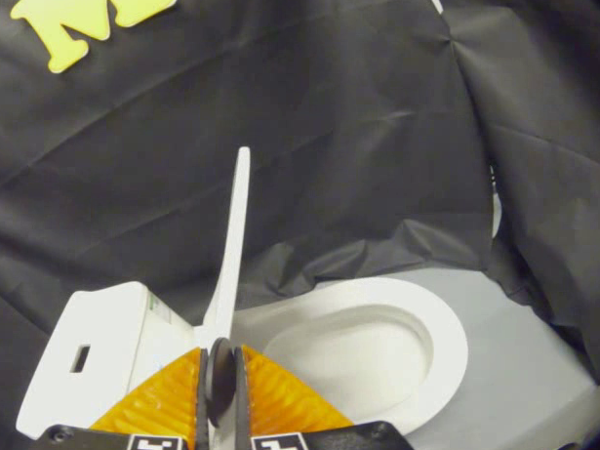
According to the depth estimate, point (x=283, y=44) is 22.1 inches from the camera.
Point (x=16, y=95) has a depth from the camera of 17.4 inches.
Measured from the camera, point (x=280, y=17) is 20.4 inches away.
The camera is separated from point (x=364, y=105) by 27.0 inches.
